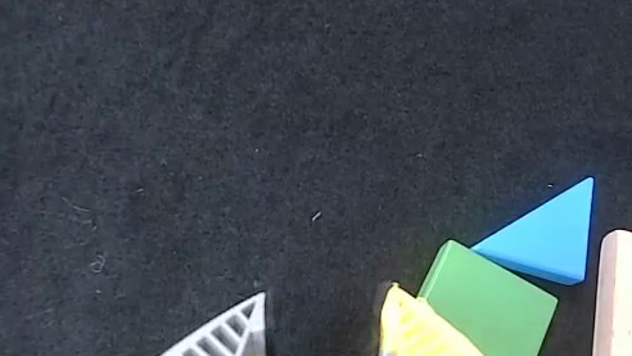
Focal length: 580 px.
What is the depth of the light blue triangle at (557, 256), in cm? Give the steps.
Actual size ≈ 2.4 cm
Endpoints: (530, 210), (574, 283)
Size in the image = sqrt((574 - 530)^2 + (283 - 210)^2) = 85 px
Distance = focal length * actual size / size in the image = 580 * 2.4 / 85 = 16.4 cm
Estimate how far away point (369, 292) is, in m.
0.167
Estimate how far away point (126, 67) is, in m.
0.181
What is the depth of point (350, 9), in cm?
19.8
